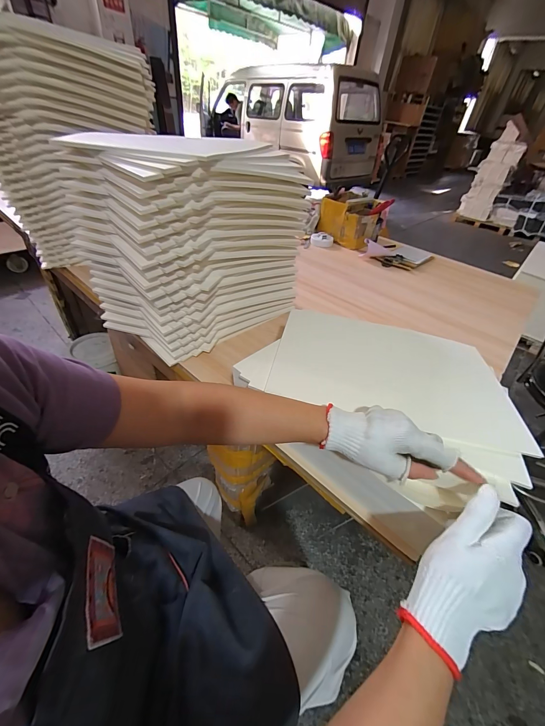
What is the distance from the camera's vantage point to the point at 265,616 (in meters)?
0.432

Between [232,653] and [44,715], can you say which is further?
[232,653]

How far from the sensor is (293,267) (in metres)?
0.743

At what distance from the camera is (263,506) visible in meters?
1.286

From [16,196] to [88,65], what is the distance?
14.78 inches

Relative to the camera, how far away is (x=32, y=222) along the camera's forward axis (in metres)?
0.828

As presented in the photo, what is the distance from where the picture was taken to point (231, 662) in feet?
1.261

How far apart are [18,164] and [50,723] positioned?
40.69 inches

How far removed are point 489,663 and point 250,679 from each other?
129.6 cm

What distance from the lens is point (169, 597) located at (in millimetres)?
475

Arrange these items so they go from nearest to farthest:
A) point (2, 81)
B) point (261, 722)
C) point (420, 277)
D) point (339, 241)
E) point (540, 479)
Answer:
point (261, 722) → point (2, 81) → point (420, 277) → point (339, 241) → point (540, 479)

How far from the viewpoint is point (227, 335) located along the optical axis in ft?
2.268

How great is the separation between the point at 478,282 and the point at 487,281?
50 millimetres

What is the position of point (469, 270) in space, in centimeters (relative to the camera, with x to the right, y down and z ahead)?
(83.2, -39.3, 123.7)

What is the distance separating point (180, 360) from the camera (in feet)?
2.058

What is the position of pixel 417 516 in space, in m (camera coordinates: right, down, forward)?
(0.177, 0.187, 0.356)

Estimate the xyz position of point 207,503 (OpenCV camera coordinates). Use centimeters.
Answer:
(-16.9, 36.5, 75.7)

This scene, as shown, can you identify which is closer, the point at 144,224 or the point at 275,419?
the point at 275,419

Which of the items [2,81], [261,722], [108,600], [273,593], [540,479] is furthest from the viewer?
[540,479]

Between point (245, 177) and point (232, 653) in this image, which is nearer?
point (232, 653)

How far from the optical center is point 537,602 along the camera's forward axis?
121.4 centimetres

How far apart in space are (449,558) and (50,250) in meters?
1.158

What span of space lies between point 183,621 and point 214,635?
0.049m
